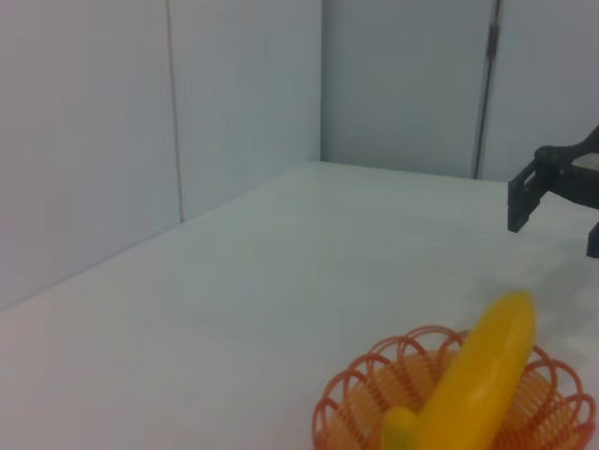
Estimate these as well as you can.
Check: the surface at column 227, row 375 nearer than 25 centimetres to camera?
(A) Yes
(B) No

B

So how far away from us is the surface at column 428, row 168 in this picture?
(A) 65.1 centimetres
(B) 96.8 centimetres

B

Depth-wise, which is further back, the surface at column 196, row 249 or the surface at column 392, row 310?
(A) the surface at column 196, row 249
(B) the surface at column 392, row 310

A

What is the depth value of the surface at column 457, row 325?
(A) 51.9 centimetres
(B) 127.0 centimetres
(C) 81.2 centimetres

A

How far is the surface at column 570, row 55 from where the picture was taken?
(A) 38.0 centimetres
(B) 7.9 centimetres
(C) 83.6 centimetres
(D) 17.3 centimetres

C

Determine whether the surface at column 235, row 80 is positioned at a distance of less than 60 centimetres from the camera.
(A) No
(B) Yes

A

